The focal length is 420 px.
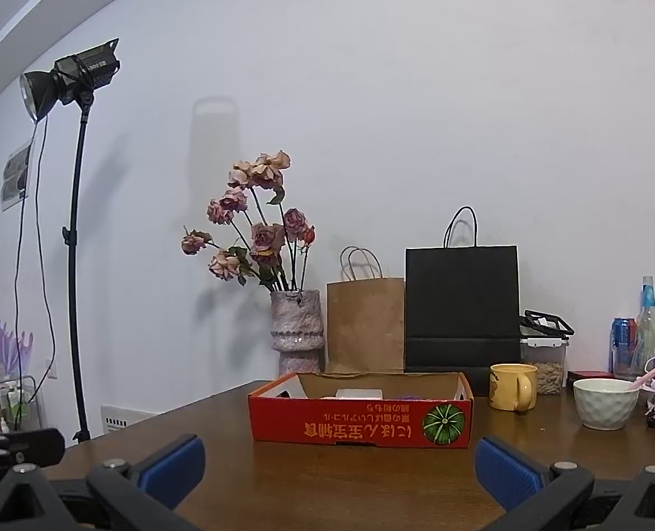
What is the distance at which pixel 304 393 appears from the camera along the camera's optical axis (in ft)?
2.623

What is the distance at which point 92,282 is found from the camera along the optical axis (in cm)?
146.6

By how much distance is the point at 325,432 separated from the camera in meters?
0.562

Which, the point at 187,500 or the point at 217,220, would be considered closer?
the point at 187,500

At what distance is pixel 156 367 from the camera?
1.312 m

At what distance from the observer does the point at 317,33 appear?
3.893 ft

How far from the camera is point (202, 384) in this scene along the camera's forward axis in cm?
123.7

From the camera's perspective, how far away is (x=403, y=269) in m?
1.035

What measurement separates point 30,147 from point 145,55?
897 mm

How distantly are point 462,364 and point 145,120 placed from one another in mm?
1379

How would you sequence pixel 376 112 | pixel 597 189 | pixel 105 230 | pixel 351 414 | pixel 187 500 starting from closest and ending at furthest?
pixel 187 500 → pixel 351 414 → pixel 597 189 → pixel 376 112 → pixel 105 230

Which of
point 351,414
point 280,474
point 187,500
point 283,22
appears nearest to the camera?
point 187,500

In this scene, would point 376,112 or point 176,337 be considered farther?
point 176,337

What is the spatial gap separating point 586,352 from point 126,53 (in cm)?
202.2

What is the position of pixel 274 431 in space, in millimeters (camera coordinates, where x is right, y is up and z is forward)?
(-81, -245, 582)

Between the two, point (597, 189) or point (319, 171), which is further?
point (319, 171)

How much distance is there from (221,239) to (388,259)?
51.2cm

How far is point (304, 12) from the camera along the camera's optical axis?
3.979ft

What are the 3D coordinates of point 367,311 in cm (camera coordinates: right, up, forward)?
(9.6, -10.9, 99.3)

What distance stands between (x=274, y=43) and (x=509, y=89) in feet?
2.449

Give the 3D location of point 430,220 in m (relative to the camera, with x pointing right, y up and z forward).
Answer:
(0.254, 0.118, 1.020)

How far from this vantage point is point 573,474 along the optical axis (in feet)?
0.241

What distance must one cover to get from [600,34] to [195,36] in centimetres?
136.8
